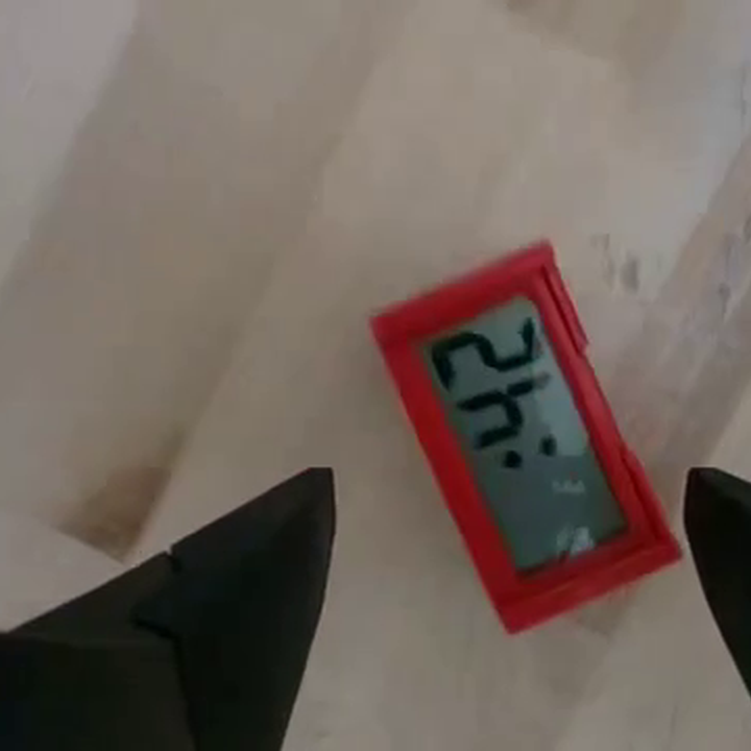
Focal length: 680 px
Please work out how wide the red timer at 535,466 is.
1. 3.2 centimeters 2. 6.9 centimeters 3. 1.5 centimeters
1
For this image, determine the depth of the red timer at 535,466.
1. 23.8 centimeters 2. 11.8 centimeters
2
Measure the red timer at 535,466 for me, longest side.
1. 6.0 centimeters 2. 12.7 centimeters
1
